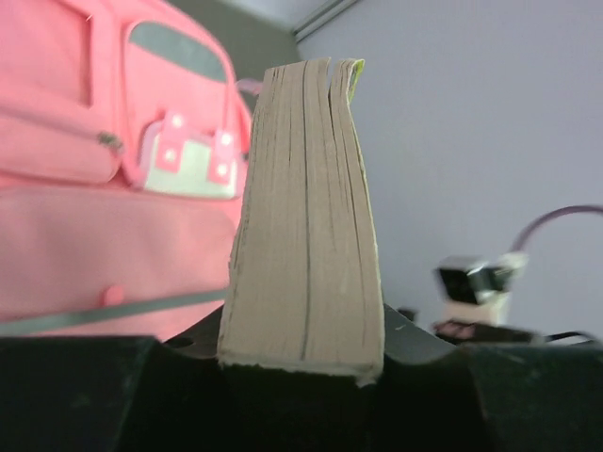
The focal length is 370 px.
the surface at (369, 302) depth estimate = 6.6 centimetres
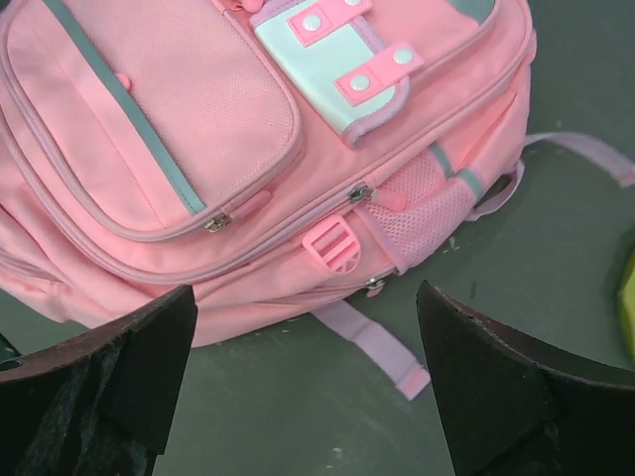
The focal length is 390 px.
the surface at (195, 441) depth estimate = 30.4 centimetres
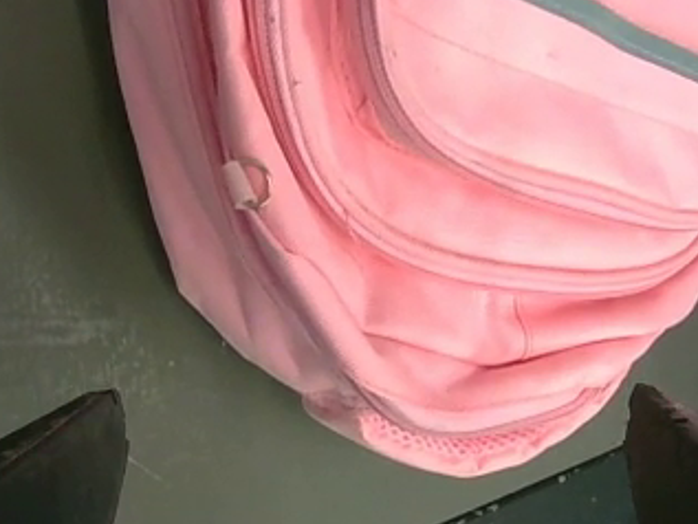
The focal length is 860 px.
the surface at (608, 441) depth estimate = 47.0 centimetres
